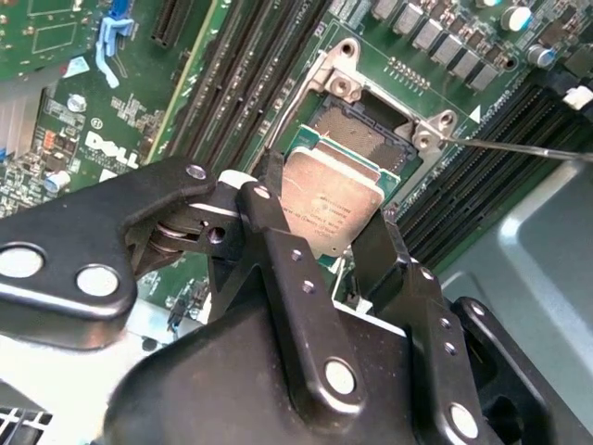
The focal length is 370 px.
Input: Camera distance of the spot at pixel column 427, row 95 in cm? Digits only.
Output: 16.2
Input: How much is the distance from the spot at pixel column 117, row 173 to the spot at pixel column 427, row 95 in cm? Digits only.
Output: 15.5
Input: For this image, determine the depth of the spot at pixel column 117, row 173. Answer in cm. Digits only.
Output: 18.6
